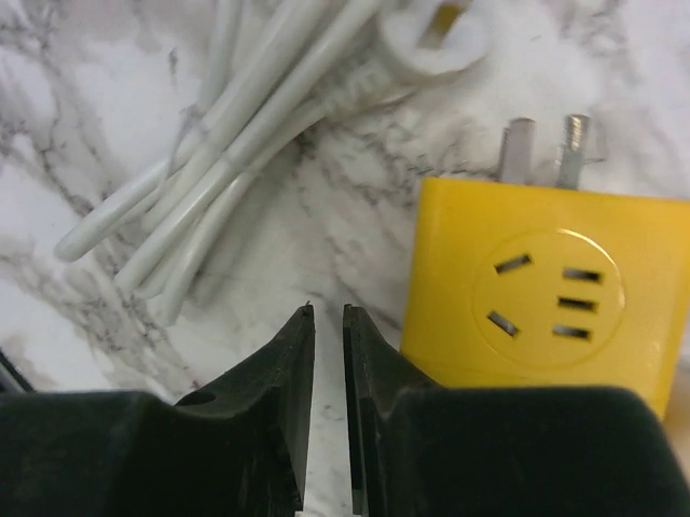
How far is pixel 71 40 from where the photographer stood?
0.177m

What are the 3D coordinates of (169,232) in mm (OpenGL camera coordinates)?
(-59, 10, -140)

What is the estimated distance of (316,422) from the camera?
0.572ft

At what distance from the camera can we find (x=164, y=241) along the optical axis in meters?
0.142

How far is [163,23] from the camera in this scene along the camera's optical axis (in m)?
0.167

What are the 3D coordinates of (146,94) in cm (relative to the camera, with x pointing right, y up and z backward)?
(-8.3, 6.9, -17.3)

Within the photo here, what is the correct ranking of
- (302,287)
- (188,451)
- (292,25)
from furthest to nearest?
(302,287) → (292,25) → (188,451)

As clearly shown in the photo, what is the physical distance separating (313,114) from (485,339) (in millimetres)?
89

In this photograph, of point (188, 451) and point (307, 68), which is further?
point (307, 68)

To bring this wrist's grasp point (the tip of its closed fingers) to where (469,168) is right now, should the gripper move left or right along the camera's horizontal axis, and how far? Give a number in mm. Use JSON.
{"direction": "right", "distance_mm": 48}

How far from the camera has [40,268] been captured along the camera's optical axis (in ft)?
0.648

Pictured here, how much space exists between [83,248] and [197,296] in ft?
0.167

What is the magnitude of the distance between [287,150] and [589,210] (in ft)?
0.360

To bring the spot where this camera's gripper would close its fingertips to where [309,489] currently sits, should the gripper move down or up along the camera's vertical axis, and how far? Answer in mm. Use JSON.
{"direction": "down", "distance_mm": 78}

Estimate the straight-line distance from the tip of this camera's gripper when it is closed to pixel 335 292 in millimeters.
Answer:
18

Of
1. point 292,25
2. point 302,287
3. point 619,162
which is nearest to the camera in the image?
point 292,25

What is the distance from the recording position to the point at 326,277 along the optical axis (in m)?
0.165

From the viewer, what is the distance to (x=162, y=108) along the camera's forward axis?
0.563ft

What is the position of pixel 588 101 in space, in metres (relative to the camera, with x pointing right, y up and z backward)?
(0.078, 0.052, -0.136)

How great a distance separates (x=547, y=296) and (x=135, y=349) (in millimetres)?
175

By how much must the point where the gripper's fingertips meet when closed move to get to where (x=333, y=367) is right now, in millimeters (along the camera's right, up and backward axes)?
(0, -23, -21)

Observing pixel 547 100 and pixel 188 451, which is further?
pixel 547 100

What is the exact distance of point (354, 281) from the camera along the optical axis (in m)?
0.163

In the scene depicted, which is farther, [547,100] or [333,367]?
[333,367]

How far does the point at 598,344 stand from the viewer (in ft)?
0.298

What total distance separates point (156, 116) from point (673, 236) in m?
0.178

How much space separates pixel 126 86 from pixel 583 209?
17.7 cm
